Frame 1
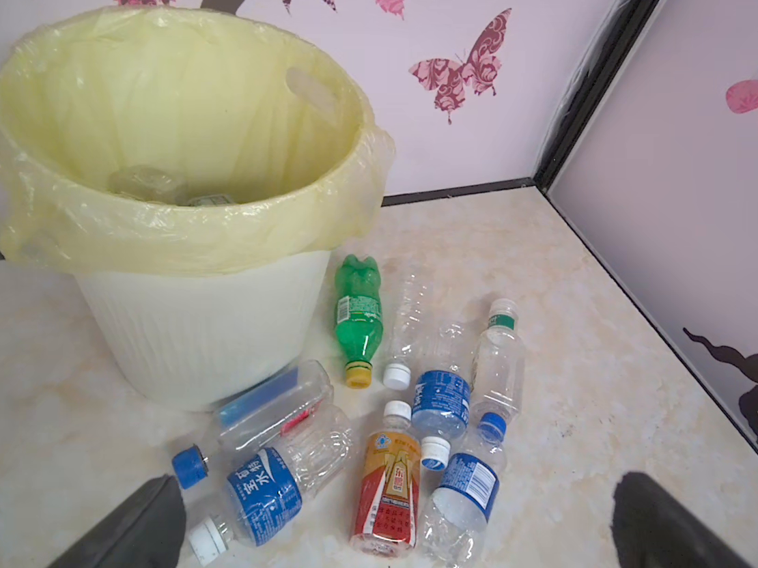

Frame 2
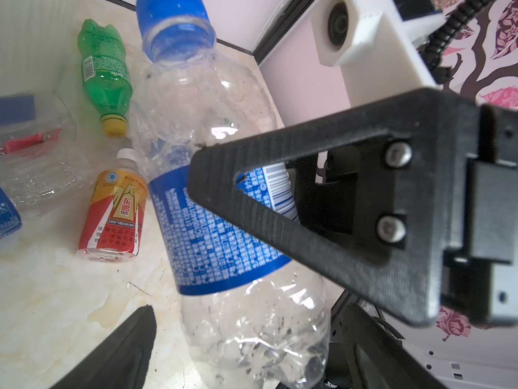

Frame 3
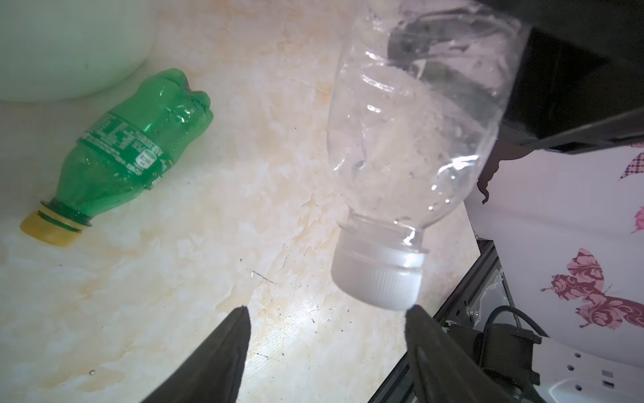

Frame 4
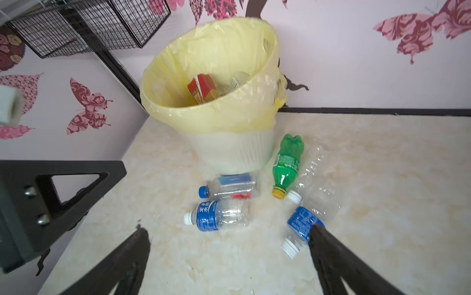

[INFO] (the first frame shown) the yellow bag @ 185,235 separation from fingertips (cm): 23.0
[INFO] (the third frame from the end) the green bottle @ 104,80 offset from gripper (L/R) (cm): left by 18.5
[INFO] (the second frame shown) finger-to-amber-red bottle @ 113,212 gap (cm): 21.0
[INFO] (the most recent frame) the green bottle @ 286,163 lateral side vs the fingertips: right
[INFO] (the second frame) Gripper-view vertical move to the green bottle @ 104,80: up
